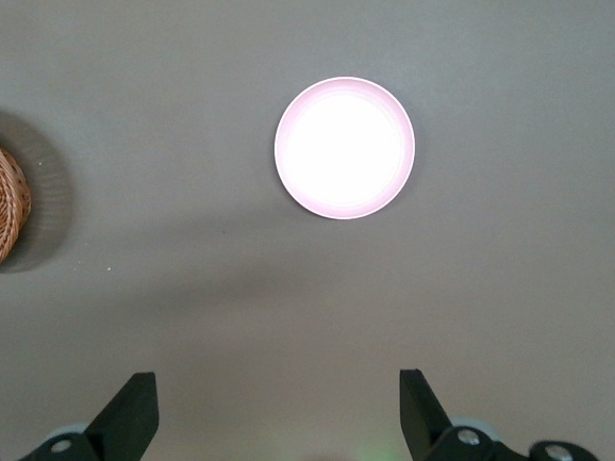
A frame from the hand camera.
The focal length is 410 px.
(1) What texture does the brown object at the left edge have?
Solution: A woven, wicker-like texture
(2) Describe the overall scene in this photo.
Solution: A round, pale item with a pink rim sits on a plain grey surface, its middle looking bright white. Part of a brown woven object shows at the left edge, and two dark gripper fingers reach in from the bottom.
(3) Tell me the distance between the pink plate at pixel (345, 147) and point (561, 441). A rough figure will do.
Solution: Approx. 62cm.
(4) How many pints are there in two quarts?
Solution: There are four pints in two quarts.
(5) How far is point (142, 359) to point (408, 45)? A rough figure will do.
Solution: Approx. 63cm.
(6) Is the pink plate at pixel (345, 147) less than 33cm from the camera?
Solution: No.
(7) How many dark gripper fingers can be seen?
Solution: There are two dark gripper fingers.
